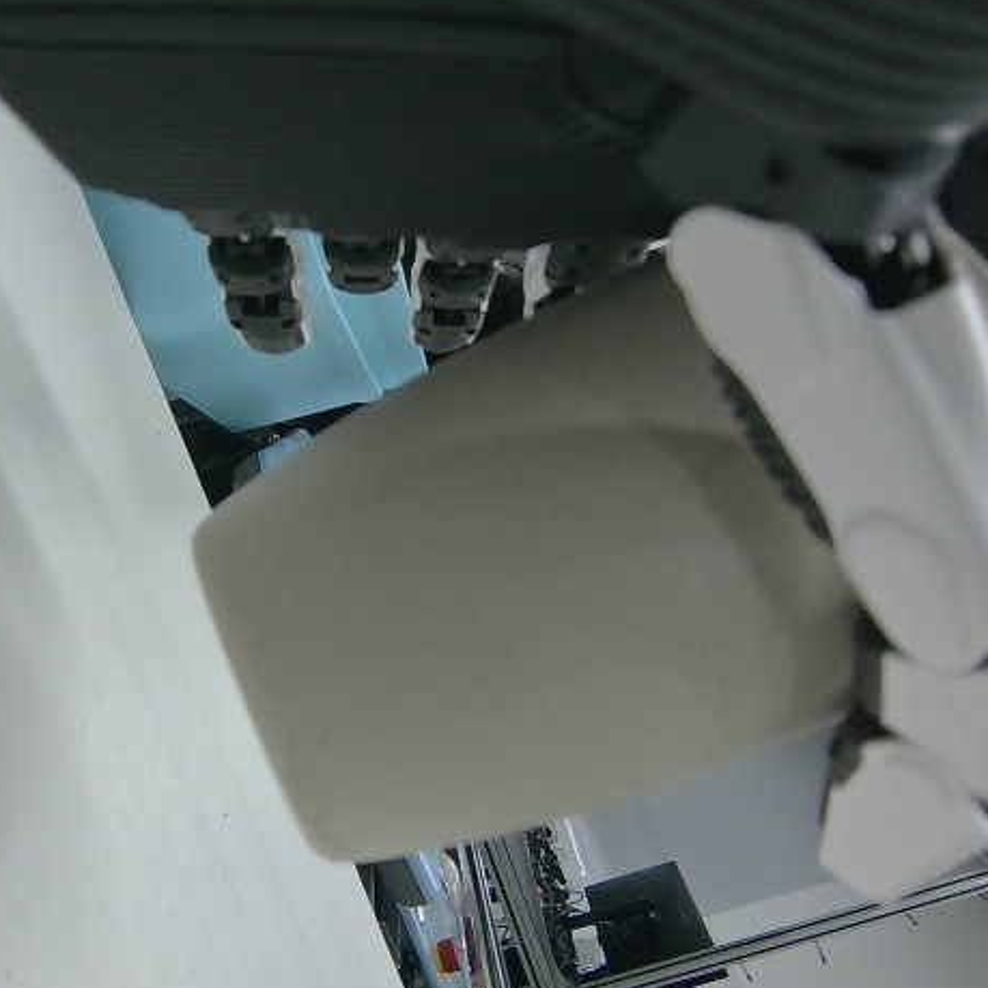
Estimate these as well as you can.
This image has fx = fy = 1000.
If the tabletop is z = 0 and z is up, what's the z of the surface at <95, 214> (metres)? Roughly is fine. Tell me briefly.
Measured up from the tabletop, the surface at <95, 214> is at 0.00 m.
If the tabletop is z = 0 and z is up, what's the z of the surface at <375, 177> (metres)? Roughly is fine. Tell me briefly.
Measured up from the tabletop, the surface at <375, 177> is at 0.12 m.
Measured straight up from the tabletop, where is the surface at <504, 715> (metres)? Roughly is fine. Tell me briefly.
The surface at <504, 715> is 0.11 m above the tabletop.
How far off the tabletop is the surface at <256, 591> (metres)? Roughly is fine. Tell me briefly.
The surface at <256, 591> is 0.09 m above the tabletop.
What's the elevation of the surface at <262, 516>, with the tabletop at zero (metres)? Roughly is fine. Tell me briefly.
Measured up from the tabletop, the surface at <262, 516> is at 0.09 m.
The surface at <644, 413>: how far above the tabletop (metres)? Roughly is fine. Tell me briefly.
The surface at <644, 413> is 0.14 m above the tabletop.
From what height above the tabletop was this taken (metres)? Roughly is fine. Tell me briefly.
The lens's height over the tabletop is 0.12 m.
